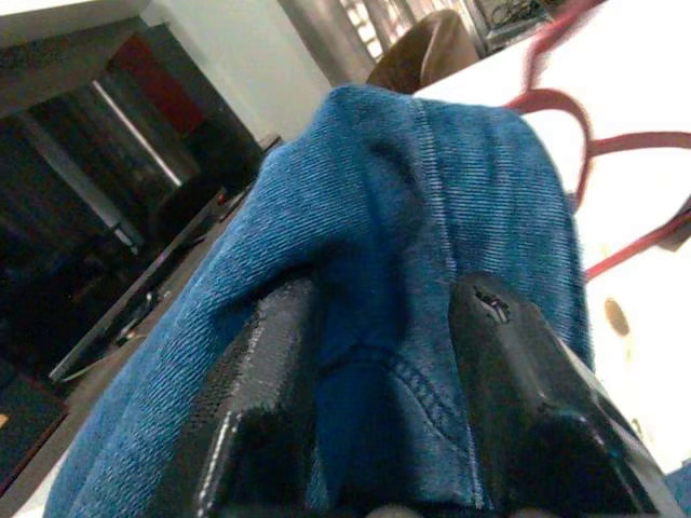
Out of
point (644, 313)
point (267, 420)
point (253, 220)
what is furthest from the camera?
point (644, 313)

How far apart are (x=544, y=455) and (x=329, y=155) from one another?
0.073 meters

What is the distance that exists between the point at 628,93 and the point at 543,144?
407 millimetres

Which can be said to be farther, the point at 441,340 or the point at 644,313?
the point at 644,313

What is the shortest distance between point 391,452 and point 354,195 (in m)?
0.068

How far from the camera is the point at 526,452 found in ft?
0.206

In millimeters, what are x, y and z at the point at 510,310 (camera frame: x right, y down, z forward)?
(29, 9, 79)

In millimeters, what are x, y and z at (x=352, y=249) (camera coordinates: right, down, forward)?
(1, -2, 103)

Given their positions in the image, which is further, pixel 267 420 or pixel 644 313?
pixel 644 313

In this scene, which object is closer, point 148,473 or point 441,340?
point 148,473

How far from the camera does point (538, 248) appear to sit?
0.109 metres

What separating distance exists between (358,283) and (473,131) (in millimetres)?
49

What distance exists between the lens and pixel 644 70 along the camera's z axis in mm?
442

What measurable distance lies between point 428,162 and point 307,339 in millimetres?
56

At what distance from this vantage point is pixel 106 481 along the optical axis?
0.077m

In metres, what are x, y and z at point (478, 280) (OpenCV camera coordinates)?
(0.027, 0.004, 0.093)

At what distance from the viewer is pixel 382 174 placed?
10.8 centimetres

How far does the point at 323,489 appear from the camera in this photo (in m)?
0.109

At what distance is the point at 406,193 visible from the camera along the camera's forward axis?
11.0cm

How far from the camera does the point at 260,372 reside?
2.57 inches

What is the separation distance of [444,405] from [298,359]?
0.185 feet

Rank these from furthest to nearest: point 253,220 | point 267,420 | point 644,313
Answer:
1. point 644,313
2. point 253,220
3. point 267,420

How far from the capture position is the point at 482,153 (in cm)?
11.0
